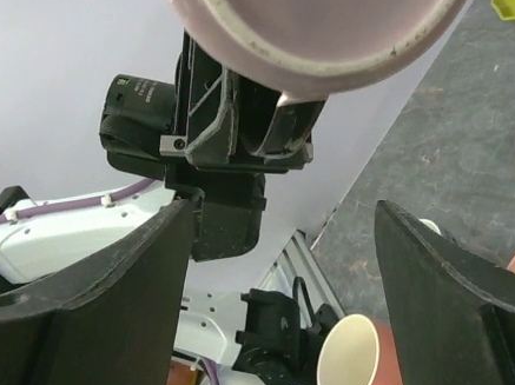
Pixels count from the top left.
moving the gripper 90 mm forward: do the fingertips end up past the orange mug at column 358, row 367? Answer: yes
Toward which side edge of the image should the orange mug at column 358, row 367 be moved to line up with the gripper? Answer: left
